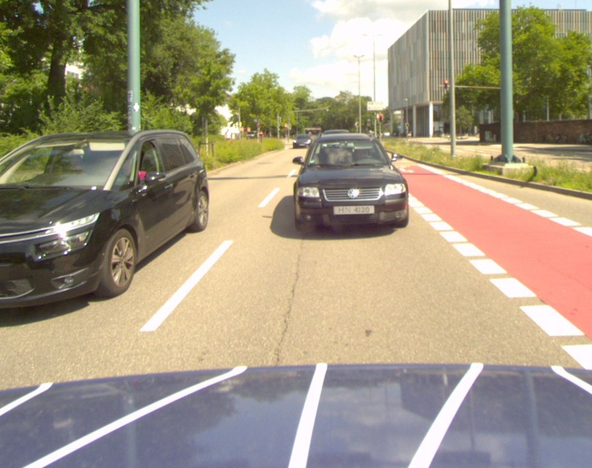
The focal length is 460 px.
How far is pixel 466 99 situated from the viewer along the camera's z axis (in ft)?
174

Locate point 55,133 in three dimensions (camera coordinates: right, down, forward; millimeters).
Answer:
(-10479, -4428, 20143)

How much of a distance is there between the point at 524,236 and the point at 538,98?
6280 centimetres

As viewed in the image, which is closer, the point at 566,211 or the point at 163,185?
the point at 163,185

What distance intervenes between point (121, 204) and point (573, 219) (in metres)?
6.96

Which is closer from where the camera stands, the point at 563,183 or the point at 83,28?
the point at 563,183

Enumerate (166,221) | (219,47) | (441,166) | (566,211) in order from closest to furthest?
(166,221), (566,211), (441,166), (219,47)

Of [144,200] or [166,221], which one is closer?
[144,200]

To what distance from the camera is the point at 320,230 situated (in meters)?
6.41

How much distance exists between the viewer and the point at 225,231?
26.7 ft

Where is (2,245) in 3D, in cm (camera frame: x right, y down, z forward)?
(-232, 5, 389)

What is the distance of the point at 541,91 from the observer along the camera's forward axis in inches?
2014

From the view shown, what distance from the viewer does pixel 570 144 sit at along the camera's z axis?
1532 inches

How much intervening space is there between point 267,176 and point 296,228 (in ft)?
34.1

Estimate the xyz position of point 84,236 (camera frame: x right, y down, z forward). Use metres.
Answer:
(-1.85, -0.01, 4.23)

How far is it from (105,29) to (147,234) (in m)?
20.6

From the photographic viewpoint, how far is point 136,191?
604 cm

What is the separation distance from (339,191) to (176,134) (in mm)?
30600

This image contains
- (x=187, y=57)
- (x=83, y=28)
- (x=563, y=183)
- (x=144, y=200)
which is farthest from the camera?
(x=187, y=57)

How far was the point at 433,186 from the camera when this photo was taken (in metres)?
12.3

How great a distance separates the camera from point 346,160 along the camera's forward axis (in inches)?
372

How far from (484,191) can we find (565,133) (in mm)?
37557

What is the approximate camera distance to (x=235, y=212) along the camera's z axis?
9822mm
